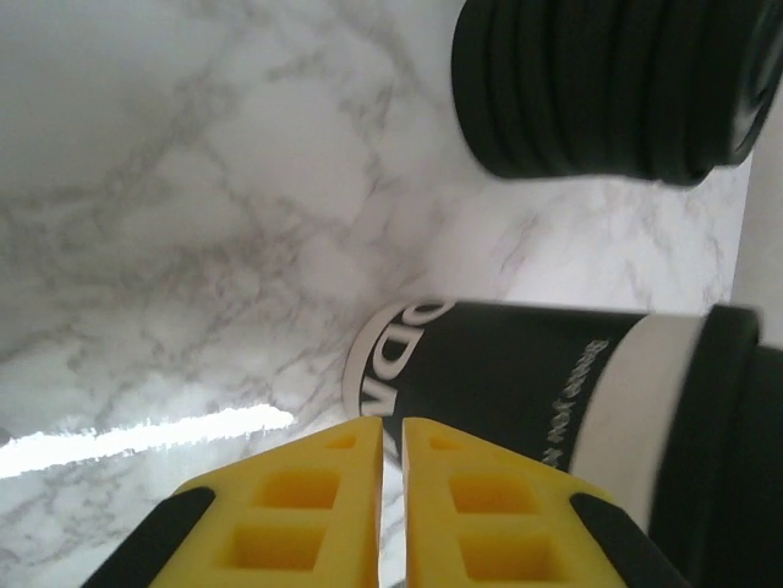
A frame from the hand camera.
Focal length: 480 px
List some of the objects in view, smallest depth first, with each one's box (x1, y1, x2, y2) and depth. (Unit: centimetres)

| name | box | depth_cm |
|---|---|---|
| black and white cup | [343, 300, 783, 587] | 9.2 |
| black ribbed container | [451, 0, 783, 186] | 14.6 |

